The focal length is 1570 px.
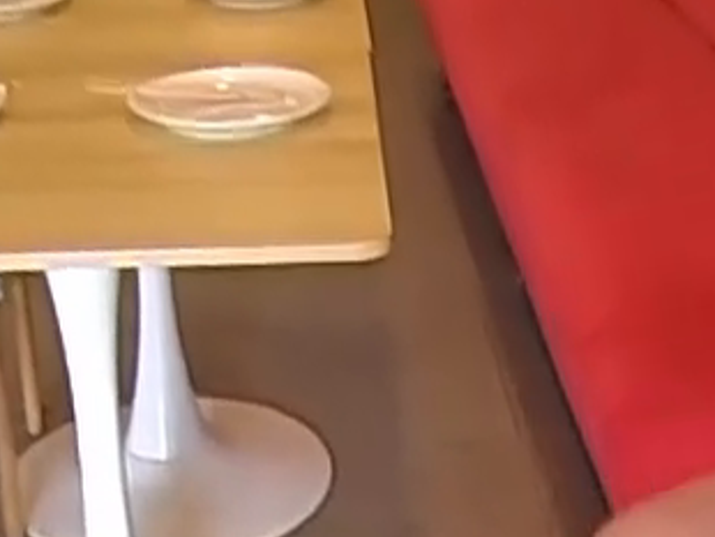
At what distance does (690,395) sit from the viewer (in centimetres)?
152.7

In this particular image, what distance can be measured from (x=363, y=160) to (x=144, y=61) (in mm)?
396

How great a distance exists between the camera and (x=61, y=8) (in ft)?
6.046

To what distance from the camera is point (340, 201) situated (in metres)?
1.311

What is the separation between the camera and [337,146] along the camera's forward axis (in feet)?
4.598

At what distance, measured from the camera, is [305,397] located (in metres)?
2.253

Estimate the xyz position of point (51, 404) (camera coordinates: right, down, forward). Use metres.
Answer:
(-0.434, 0.193, 2.210)

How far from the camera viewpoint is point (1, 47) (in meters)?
1.717

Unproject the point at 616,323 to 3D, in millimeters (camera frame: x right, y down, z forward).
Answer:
(263, 56, 1603)

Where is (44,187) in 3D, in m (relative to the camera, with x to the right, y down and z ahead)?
(-0.267, -0.069, 1.335)

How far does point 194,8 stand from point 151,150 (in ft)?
1.683

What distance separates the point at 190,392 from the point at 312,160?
0.810 meters

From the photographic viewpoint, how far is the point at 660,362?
1.559m

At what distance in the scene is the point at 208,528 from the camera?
212.0 centimetres

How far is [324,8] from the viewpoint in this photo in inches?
72.78
